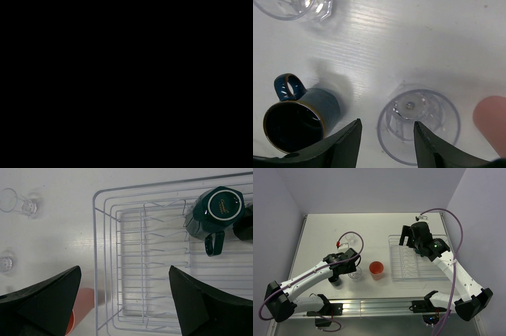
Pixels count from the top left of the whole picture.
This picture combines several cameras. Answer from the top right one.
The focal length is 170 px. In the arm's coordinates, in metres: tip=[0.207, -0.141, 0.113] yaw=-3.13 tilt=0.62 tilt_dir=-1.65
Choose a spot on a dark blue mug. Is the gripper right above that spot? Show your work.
Dark blue mug: pixel (297, 125)
Where the gripper would land: (385, 95)
Offset right in the picture ~ -0.113 m
Offset up in the picture ~ -0.030 m
Picture right, in the arm's axes = (cos(yaw), sin(yaw)) = (cos(-3.13), sin(-3.13)) = (-1.000, -0.012)
Picture up, in the arm's axes = (-sin(yaw), cos(yaw)) = (0.012, -1.000)
Move = offset right * picture right + offset up * picture up = -0.113 * (-1.000, -0.012) + (-0.030) * (0.012, -1.000) = (0.113, 0.031) m
New position = tip + move = (0.207, -0.141) + (0.113, 0.031) = (0.320, -0.110) m
Length of the move = sqrt(0.113**2 + 0.031**2) = 0.117 m
Lined up (within 0.02 m)? 0.117 >= 0.02, so no
